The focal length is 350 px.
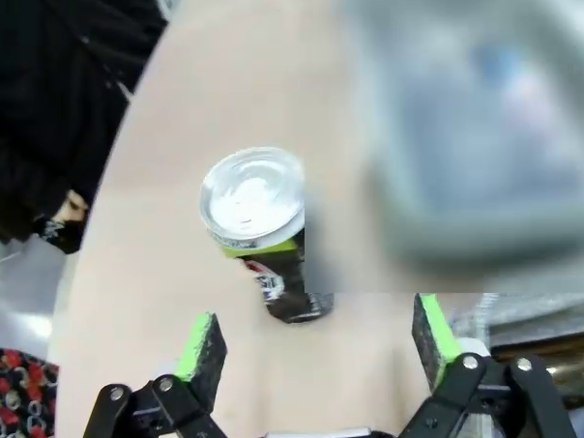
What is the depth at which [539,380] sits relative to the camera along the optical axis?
7.4cm

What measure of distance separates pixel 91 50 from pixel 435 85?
58.6 centimetres

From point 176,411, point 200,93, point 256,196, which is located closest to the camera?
point 176,411

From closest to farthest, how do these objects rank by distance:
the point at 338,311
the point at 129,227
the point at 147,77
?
the point at 338,311 < the point at 129,227 < the point at 147,77

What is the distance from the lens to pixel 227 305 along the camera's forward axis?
0.27 m

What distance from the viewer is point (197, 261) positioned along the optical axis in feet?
0.98

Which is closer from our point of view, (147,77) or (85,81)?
(147,77)

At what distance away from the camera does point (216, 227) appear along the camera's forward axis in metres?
0.16

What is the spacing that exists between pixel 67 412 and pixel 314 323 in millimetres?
253

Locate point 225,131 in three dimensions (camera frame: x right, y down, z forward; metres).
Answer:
(-0.073, -0.096, 0.375)

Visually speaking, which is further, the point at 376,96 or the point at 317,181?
the point at 317,181

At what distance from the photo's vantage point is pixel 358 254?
27.4 cm

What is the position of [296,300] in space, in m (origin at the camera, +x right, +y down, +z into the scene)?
(0.003, 0.052, 0.219)

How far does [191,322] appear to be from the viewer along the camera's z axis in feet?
0.89

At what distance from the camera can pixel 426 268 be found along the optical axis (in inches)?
10.06

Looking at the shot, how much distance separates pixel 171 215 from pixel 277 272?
0.589 ft

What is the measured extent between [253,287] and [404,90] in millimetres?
248

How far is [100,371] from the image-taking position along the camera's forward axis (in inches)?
10.37

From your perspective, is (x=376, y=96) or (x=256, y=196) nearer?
(x=256, y=196)

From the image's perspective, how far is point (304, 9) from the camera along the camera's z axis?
19.10 inches

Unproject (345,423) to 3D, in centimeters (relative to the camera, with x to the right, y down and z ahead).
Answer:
(3.6, 14.1, 21.1)

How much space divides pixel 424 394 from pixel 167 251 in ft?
0.81

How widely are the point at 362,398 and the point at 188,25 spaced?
0.61m
